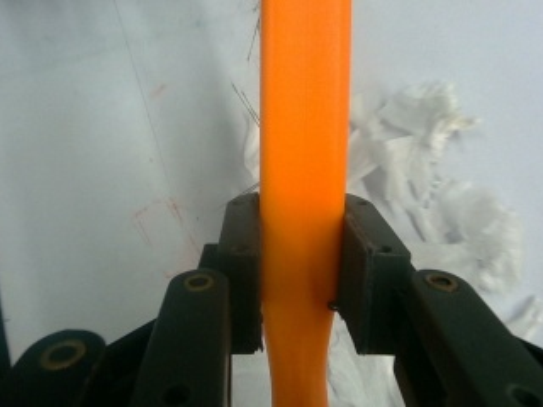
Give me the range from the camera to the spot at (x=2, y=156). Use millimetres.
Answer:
around 222 millimetres
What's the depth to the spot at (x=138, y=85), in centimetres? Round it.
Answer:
around 24 centimetres
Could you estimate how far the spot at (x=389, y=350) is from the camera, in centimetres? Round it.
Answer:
around 8 centimetres
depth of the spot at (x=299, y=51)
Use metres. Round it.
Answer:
around 0.08 metres
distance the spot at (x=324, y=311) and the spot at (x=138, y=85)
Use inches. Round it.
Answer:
around 8 inches
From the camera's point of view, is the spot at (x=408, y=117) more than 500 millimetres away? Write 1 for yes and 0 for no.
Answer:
0
